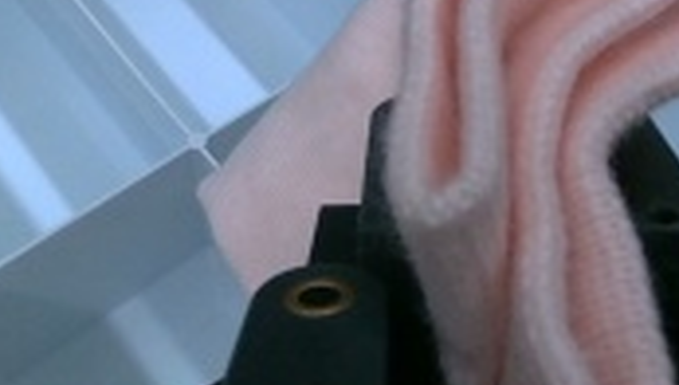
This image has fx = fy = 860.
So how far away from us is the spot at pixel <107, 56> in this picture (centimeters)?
approximately 20.4 centimeters

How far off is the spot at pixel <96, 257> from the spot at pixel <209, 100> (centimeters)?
approximately 6.9 centimeters

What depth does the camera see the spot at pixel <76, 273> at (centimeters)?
approximately 19.2 centimeters

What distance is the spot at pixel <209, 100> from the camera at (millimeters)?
approximately 247 millimeters

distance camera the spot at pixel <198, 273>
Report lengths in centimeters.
approximately 22.3 centimeters

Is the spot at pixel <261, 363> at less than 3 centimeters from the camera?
no

